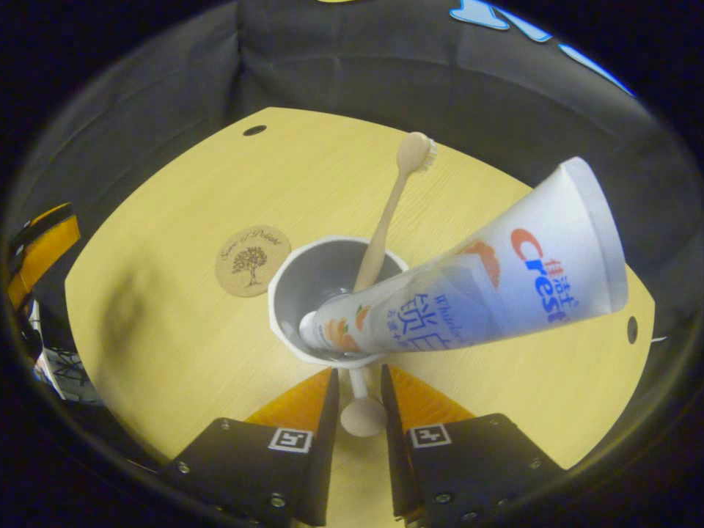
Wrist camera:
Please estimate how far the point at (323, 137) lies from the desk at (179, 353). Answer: 46.2 cm.
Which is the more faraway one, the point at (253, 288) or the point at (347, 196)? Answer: The point at (347, 196).
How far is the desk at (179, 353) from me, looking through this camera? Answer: 20.0 cm.
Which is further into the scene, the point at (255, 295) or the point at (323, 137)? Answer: The point at (323, 137).
